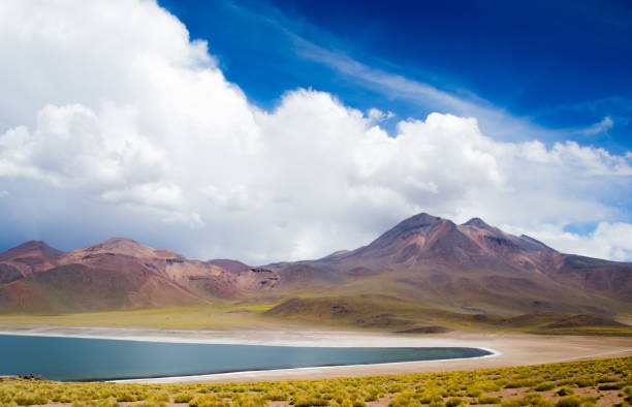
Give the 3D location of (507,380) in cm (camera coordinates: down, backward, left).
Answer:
(1046, -2448, -1132)

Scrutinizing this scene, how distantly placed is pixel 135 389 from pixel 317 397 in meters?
10.00

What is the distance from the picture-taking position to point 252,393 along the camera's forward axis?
22531 mm

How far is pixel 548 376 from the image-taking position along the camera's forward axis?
24891 millimetres

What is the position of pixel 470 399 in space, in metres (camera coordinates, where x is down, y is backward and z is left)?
(8.73, -18.48, -6.89)

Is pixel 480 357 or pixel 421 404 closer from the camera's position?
pixel 421 404

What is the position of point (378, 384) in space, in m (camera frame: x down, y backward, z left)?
(11.66, -26.67, -4.02)

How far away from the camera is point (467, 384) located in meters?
23.4

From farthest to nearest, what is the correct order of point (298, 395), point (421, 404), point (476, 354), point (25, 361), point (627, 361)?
point (476, 354), point (25, 361), point (627, 361), point (298, 395), point (421, 404)

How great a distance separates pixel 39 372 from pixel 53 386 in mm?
29378

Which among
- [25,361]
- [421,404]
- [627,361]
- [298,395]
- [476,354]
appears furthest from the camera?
[476,354]

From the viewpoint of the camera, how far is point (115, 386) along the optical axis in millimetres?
24141

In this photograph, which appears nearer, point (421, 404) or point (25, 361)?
point (421, 404)

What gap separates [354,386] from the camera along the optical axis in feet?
83.9

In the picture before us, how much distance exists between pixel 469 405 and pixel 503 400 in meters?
1.38

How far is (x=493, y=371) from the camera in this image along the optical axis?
33000 millimetres

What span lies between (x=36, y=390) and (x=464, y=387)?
21.6m

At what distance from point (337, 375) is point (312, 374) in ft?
9.27

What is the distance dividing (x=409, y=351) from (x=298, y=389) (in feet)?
198

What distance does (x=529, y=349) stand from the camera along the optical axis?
75250 millimetres

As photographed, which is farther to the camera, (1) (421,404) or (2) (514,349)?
(2) (514,349)

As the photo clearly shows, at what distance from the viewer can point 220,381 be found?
37375 mm

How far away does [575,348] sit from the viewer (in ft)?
248
